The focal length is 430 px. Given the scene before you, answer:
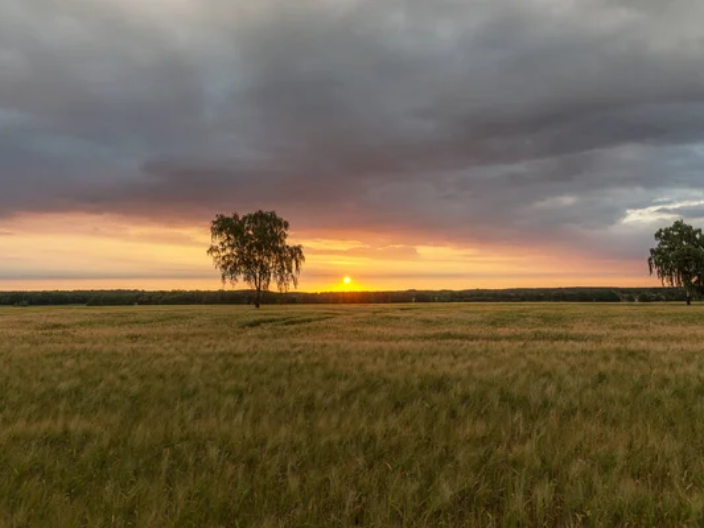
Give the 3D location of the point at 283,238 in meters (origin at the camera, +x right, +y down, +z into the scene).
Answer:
(-10.13, -3.72, 63.39)

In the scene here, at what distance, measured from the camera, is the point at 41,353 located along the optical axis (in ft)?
43.8

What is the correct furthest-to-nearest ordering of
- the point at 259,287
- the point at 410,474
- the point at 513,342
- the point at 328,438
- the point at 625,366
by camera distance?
1. the point at 259,287
2. the point at 513,342
3. the point at 625,366
4. the point at 328,438
5. the point at 410,474

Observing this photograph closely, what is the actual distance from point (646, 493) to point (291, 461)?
3276mm

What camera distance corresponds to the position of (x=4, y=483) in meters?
3.98

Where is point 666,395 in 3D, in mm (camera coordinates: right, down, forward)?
(5607, 2354, 7742)

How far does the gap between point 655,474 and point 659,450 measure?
0.65 m

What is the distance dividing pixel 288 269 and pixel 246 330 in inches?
1397

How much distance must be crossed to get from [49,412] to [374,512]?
231 inches

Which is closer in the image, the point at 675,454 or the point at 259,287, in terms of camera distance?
the point at 675,454

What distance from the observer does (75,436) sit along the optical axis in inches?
209

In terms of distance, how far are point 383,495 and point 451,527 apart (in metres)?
0.72

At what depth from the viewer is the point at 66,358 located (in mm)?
12190

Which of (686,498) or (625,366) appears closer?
(686,498)

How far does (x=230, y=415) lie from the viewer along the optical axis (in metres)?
6.49

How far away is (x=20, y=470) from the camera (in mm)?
4280

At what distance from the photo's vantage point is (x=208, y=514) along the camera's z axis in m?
3.56

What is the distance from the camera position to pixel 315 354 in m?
13.1

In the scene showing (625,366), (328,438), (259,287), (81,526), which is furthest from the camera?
(259,287)

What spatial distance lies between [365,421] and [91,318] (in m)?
41.4

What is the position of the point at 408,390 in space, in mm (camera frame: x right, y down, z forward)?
(1091, 2439, 8319)

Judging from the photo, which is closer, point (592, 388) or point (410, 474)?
point (410, 474)

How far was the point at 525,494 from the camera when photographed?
157 inches
